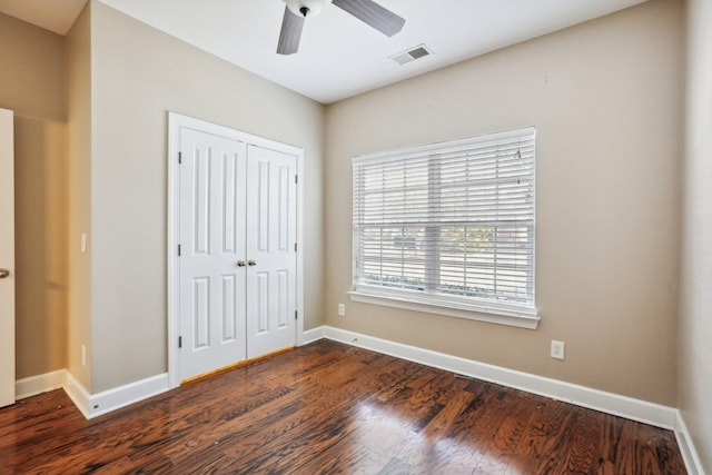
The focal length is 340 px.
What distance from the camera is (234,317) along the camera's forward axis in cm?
311

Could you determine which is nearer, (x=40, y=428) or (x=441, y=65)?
(x=40, y=428)

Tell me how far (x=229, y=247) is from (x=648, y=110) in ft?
10.7

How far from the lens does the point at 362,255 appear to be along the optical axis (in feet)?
12.4

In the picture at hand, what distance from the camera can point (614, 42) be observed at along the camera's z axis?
7.57 ft

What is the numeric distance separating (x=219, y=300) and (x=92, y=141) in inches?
59.1

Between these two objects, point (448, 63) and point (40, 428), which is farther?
point (448, 63)

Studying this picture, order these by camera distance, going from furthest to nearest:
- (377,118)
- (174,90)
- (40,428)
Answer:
(377,118), (174,90), (40,428)

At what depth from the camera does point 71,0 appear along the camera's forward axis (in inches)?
89.9

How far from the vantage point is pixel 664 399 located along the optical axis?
216 cm

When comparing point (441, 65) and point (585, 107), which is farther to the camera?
point (441, 65)

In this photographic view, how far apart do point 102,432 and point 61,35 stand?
2932 mm

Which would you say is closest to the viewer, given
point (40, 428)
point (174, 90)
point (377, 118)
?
point (40, 428)

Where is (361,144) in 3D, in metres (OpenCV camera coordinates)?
(0.05, -1.01, 3.70)

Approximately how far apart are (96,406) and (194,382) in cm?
67

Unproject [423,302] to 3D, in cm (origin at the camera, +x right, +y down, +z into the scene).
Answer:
(64, 61, 321)

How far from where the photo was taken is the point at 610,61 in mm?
2324

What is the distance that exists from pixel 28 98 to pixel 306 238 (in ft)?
8.22

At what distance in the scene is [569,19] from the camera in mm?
2385

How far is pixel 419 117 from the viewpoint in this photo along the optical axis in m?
3.25

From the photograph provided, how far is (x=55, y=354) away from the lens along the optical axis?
2662mm

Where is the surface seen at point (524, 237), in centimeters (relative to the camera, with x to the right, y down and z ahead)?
(133, 0, 268)

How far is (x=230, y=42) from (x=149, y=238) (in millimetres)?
1674
